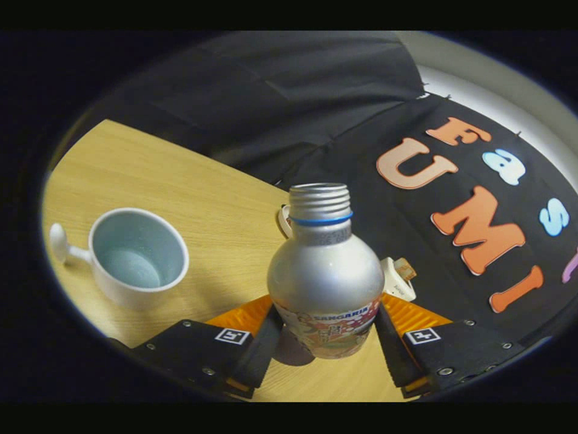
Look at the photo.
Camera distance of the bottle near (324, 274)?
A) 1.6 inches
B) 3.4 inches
B
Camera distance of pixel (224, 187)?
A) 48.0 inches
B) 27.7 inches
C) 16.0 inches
C
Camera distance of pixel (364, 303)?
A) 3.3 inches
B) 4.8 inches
A
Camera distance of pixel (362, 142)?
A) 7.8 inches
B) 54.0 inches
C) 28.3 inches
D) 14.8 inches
C
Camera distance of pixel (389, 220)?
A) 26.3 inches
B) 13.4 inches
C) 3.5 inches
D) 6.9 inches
A
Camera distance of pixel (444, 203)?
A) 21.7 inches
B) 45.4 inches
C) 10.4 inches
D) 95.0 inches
A
